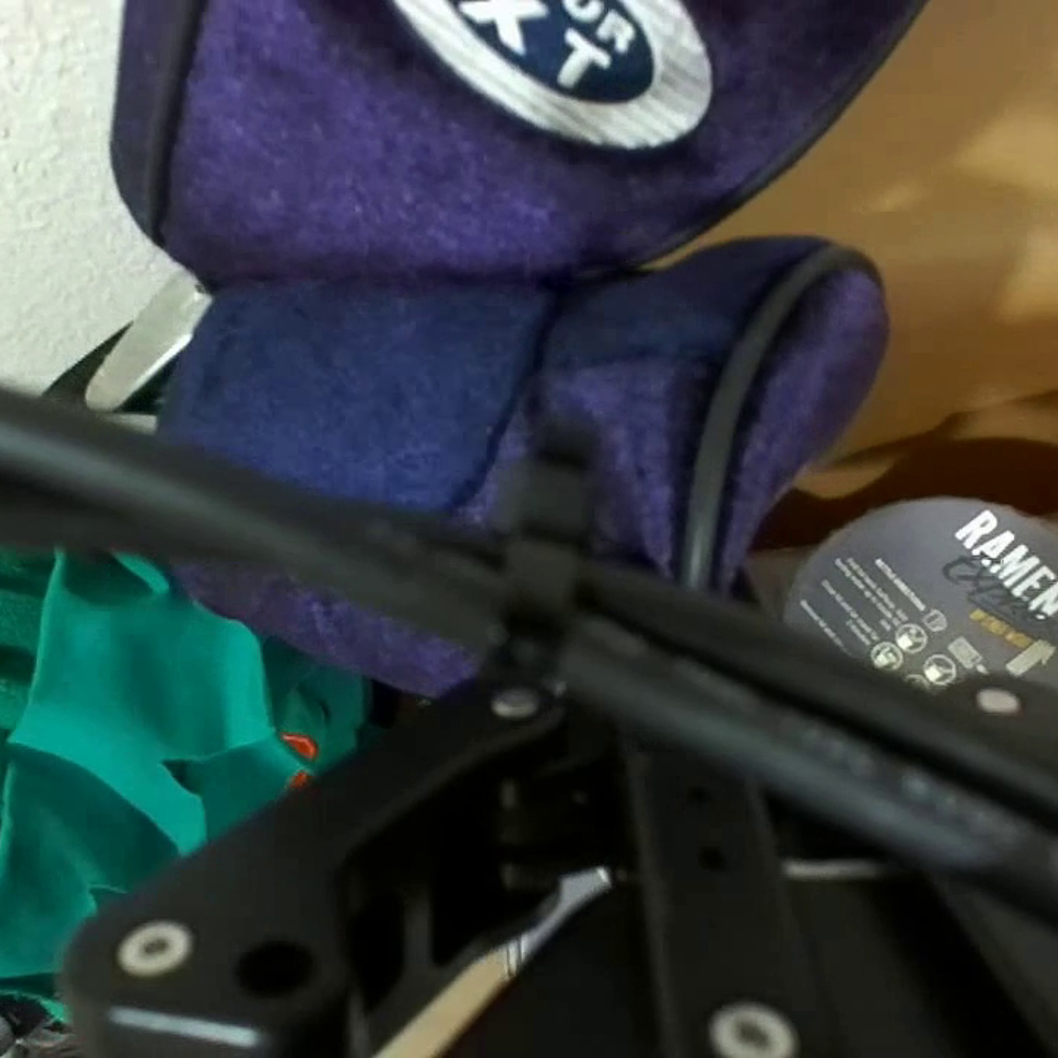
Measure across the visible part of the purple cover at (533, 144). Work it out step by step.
Physical span ≈ 13.9 cm
Edge pixels: (112, 144), (808, 144)
Span in the image = 808 − 112 = 696 px
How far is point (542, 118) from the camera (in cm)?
18.3
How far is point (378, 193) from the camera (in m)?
0.20
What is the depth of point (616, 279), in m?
0.20
